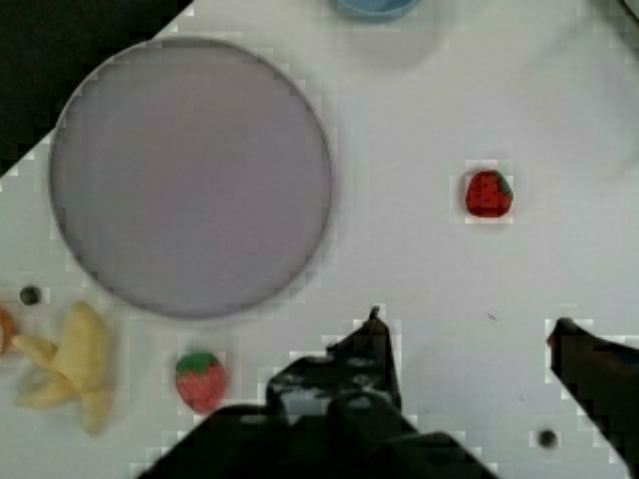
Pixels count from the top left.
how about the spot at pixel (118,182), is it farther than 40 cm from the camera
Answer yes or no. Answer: Yes
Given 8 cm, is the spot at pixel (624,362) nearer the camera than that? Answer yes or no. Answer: No
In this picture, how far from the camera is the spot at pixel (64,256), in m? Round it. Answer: Close to 0.58 m.
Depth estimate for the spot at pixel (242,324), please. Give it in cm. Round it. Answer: Roughly 57 cm from the viewpoint.
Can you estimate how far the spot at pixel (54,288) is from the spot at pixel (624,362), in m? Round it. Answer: approx 0.54 m
